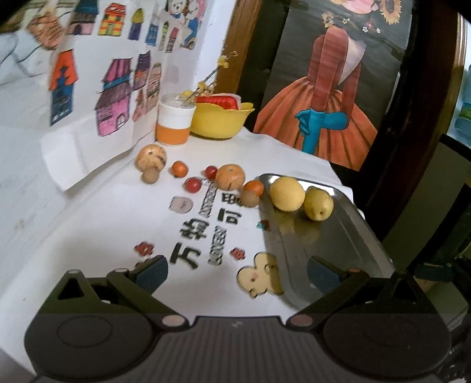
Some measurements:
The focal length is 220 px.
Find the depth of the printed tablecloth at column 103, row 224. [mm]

226

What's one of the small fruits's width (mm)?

49

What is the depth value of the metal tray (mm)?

338

